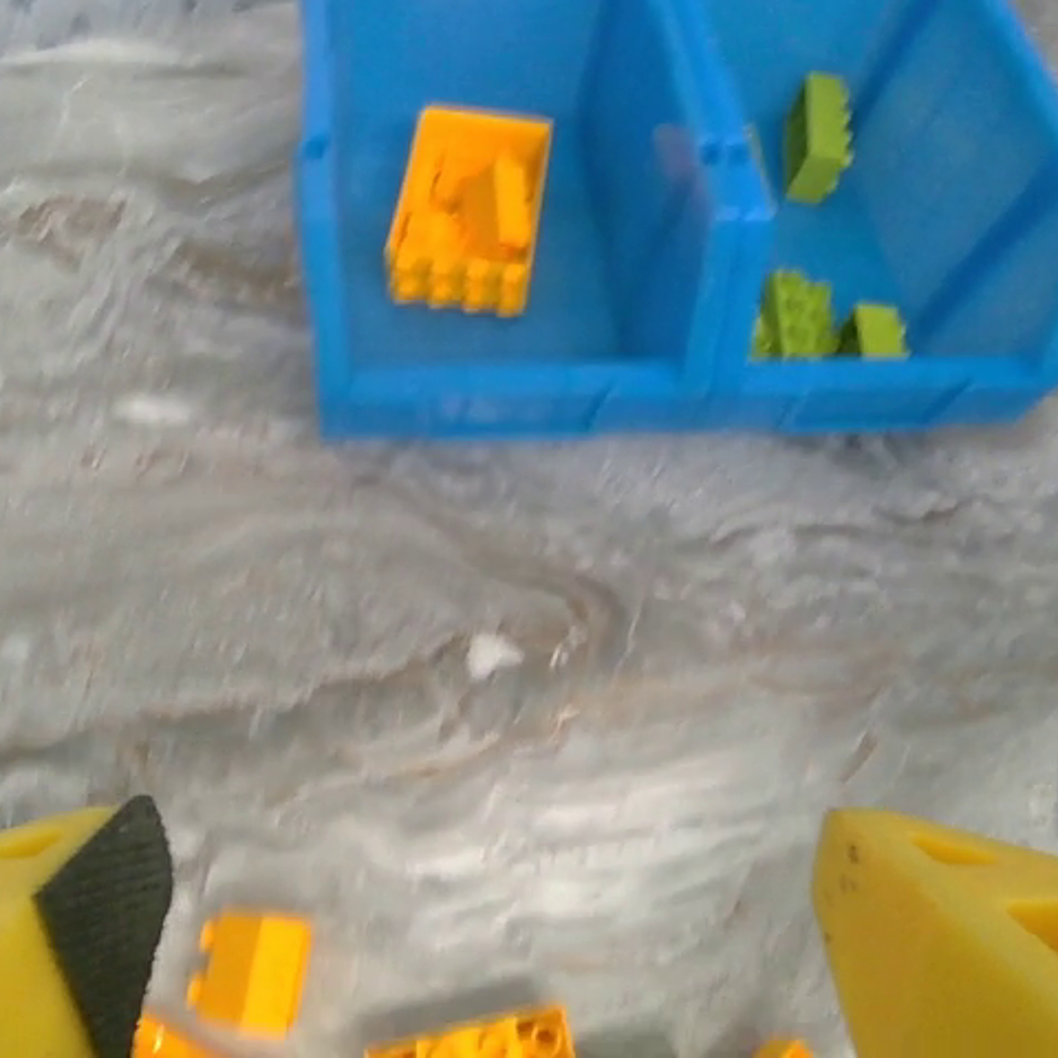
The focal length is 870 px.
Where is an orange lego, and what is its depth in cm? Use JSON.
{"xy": [463, 236], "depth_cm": 40.9}
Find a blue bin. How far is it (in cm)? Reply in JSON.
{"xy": [977, 214], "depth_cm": 38.3}
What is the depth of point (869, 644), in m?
0.356
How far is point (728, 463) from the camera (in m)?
0.389
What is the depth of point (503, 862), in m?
0.306
